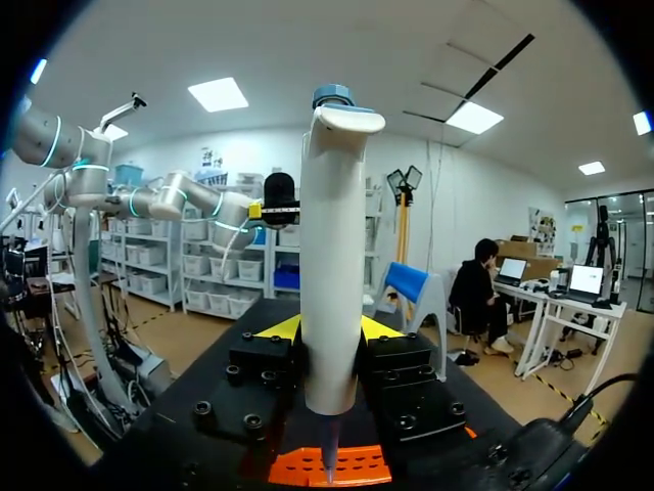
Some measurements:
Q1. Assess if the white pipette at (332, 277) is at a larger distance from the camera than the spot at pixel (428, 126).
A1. no

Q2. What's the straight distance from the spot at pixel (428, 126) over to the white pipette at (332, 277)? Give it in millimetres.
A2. roughly 3075mm

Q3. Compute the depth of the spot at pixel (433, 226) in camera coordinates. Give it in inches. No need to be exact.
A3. roughly 110in

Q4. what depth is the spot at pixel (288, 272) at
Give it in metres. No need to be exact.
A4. roughly 2.31m

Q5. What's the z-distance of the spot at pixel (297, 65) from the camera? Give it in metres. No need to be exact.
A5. roughly 1.52m

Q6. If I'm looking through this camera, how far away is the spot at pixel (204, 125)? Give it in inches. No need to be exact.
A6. roughly 99in

